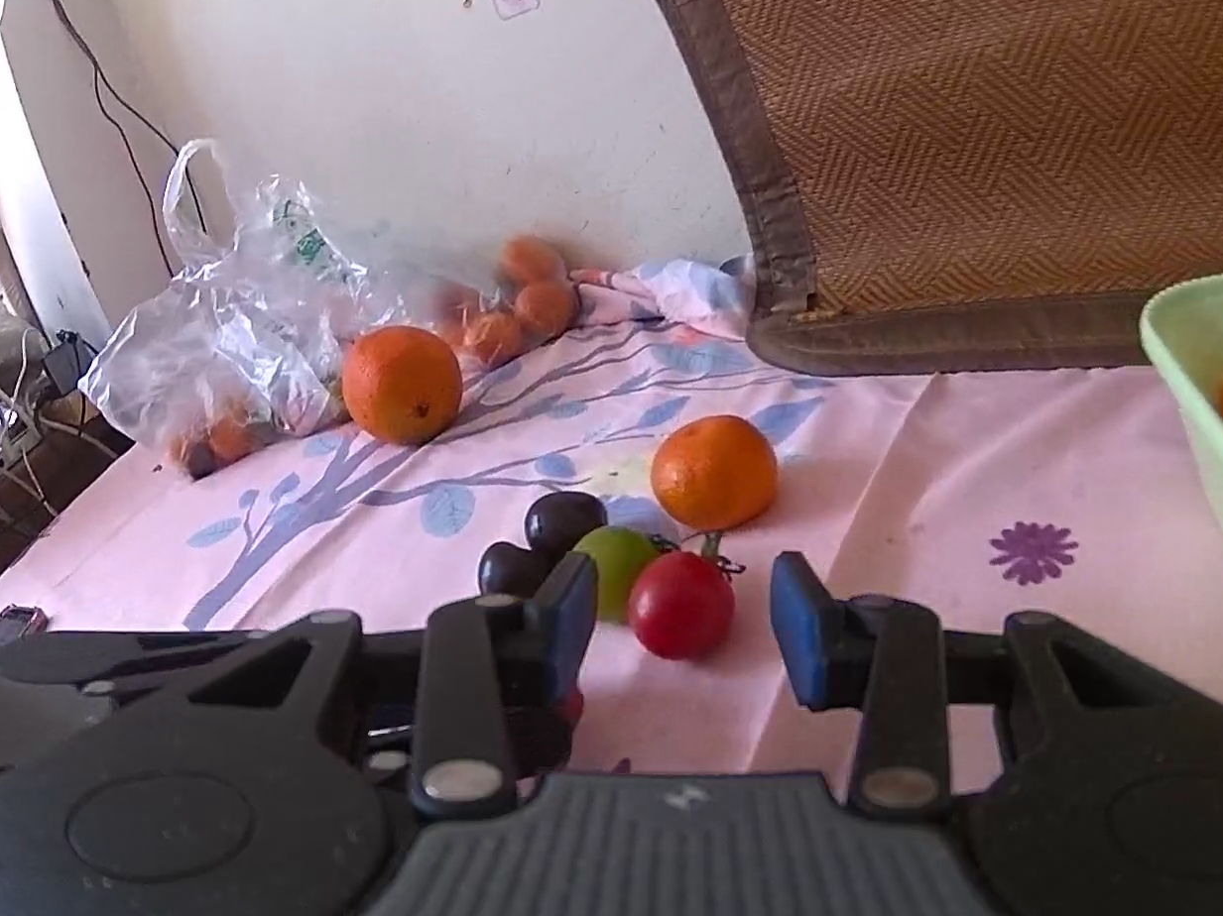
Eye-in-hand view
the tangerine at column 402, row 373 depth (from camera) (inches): 14.3
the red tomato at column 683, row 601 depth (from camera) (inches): 7.4
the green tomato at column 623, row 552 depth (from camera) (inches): 8.3
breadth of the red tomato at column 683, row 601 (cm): 2.8
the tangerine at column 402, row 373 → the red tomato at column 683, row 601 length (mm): 235
